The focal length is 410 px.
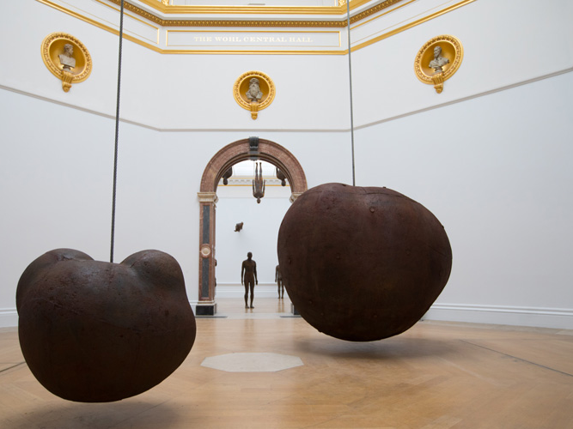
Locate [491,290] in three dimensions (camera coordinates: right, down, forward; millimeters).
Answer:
(3862, 1432, 7854)

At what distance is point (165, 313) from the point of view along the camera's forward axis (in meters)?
2.23

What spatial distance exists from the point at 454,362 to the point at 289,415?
233cm

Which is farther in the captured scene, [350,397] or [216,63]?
[216,63]

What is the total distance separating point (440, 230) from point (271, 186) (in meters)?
12.7

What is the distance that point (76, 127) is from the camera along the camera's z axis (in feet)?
27.6

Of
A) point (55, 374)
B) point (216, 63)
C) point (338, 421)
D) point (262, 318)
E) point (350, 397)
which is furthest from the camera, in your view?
point (216, 63)

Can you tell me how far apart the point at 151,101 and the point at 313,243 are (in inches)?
287

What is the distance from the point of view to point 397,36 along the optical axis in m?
9.51

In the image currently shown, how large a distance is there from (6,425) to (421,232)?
11.9 feet

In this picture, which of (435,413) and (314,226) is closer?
(435,413)

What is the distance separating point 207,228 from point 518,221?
6.38m

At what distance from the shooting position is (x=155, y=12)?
9.84m

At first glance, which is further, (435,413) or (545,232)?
(545,232)

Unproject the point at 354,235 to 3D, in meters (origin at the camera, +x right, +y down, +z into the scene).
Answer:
(0.66, 0.20, 4.00)

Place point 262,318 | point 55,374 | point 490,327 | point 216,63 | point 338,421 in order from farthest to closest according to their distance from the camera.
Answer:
point 216,63
point 262,318
point 490,327
point 338,421
point 55,374

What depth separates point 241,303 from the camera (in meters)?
12.9

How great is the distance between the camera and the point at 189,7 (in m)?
10.1

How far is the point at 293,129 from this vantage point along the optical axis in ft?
32.8

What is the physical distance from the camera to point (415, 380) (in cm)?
349

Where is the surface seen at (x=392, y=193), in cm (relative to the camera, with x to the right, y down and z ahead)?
(109, -22, 428)

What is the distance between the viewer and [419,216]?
13.9 feet

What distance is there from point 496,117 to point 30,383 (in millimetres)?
8488
